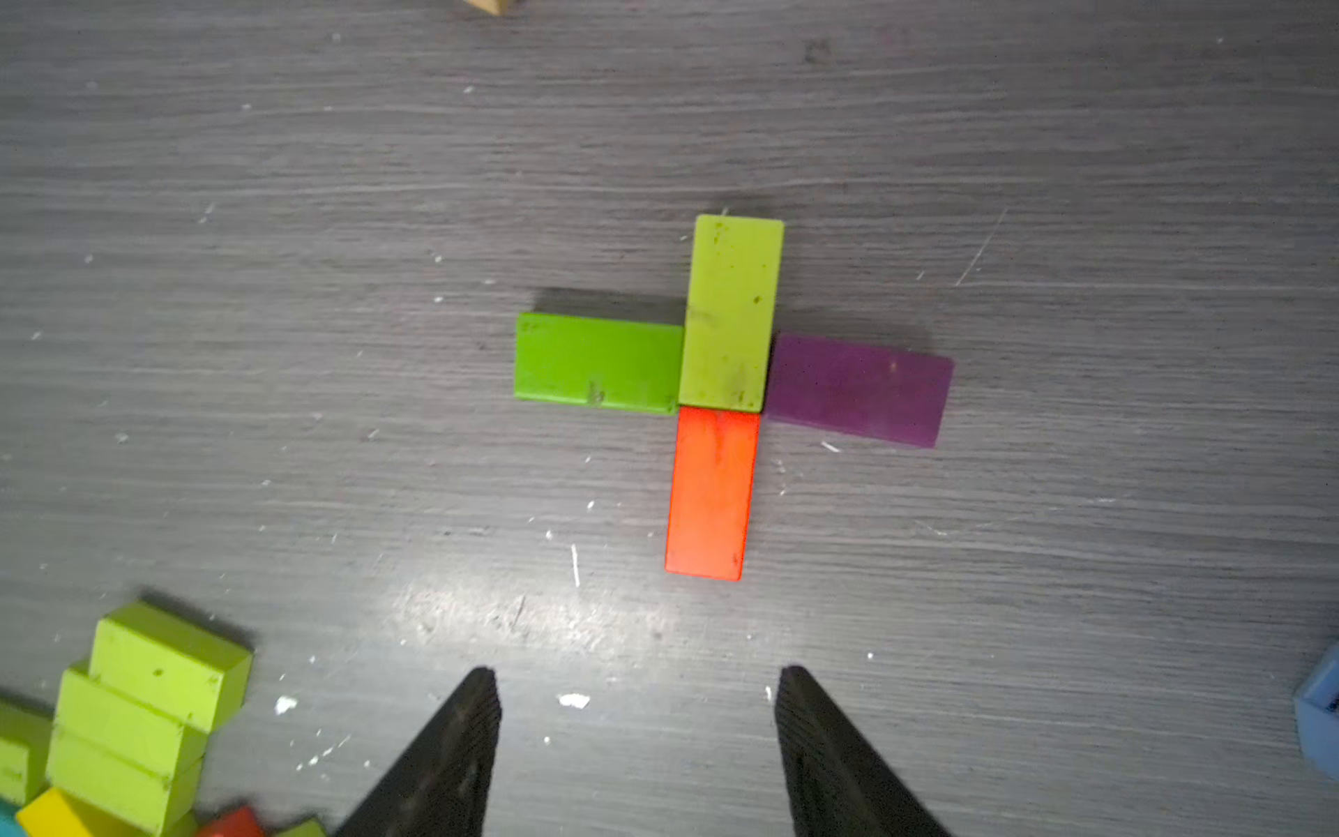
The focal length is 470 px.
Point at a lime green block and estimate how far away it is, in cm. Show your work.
Position in the image: (736, 245)
Edges: (688, 308), (772, 317)
Span in pixels = √((772 − 688)² + (317 − 308)²) = 84 px
Real span ≈ 2.8 cm
Distance = focal length × real span / span in pixels = 470 × 2.8 / 84 = 15.7 cm
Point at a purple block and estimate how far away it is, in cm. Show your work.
Position in the image: (848, 388)
Edges: (768, 375), (945, 404)
Span in pixels = √((945 − 768)² + (404 − 375)²) = 179 px
Real span ≈ 5.8 cm
Distance = focal length × real span / span in pixels = 470 × 5.8 / 179 = 15.2 cm
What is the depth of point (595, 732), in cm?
20.0
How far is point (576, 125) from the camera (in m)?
0.167
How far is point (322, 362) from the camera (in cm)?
19.0
